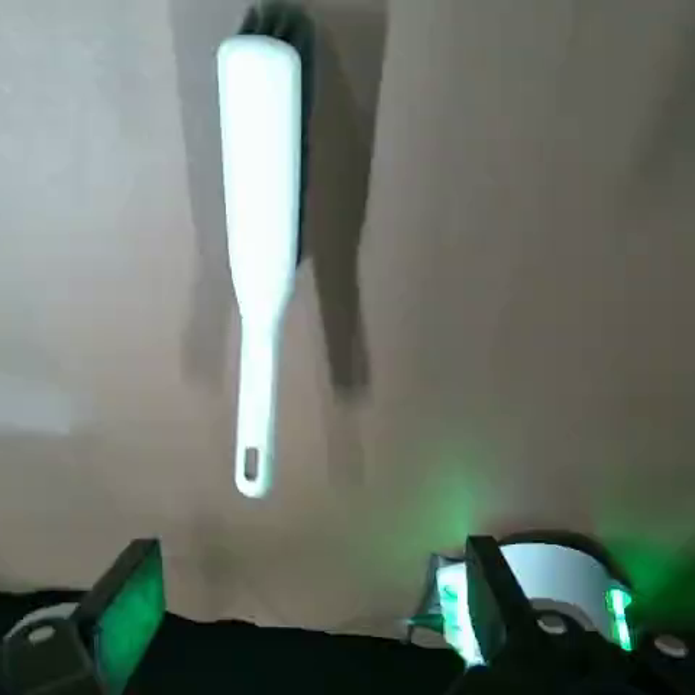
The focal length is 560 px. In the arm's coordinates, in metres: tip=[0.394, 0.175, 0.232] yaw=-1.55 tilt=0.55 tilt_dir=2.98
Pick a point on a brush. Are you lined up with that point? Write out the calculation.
Brush: pixel (258, 216)
Spot straight below the gripper: (376, 207)
Offset right in the picture ≈ -0.059 m
Offset up in the picture ≈ 0.014 m
Picture right, in the arm's axes = (cos(yaw), sin(yaw)) = (cos(-1.55), sin(-1.55)) = (0.021, -1.000)
Picture up, in the arm's axes = (-sin(yaw), cos(yaw)) = (1.000, 0.021)
Move = offset right × picture right + offset up × picture up = -0.059 × (0.021, -1.000) + 0.014 × (1.000, 0.021) = (0.013, 0.059) m
Target = tip + move = (0.394, 0.175) + (0.013, 0.059) = (0.407, 0.234) m
Distance to move = √(0.013² + 0.059²) = 0.060 m
Lined up (within 0.02 m)? 0.060 ≥ 0.02, so no
